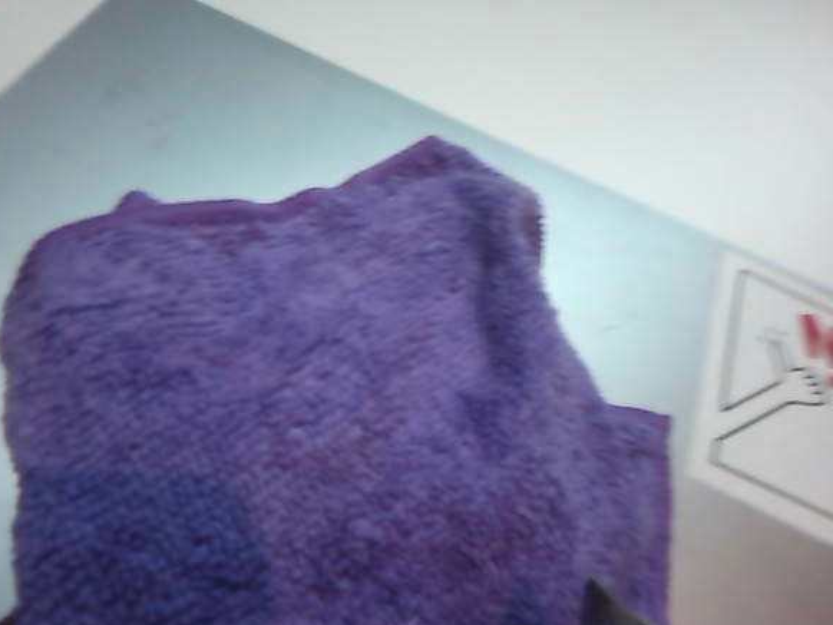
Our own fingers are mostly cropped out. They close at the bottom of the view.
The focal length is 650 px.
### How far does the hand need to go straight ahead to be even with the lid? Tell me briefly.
Around 14.8 centimetres to go.

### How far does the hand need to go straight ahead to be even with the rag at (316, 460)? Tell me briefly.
Around 2.6 centimetres to go.

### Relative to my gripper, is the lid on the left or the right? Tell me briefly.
Left!

